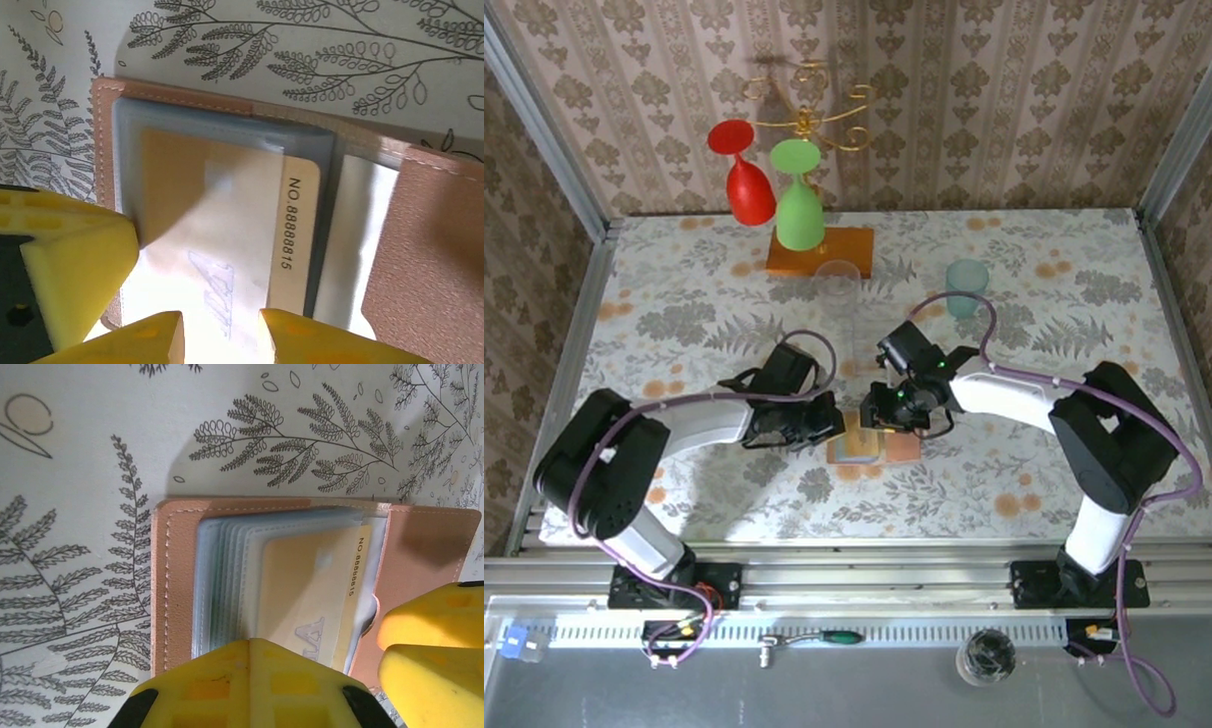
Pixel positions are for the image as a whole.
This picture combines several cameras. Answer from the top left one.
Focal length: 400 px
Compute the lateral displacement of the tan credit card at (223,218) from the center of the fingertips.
0.1 centimeters to the right
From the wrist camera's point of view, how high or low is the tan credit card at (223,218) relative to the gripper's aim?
1.5 centimeters up
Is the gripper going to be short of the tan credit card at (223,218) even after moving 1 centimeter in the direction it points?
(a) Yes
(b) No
a
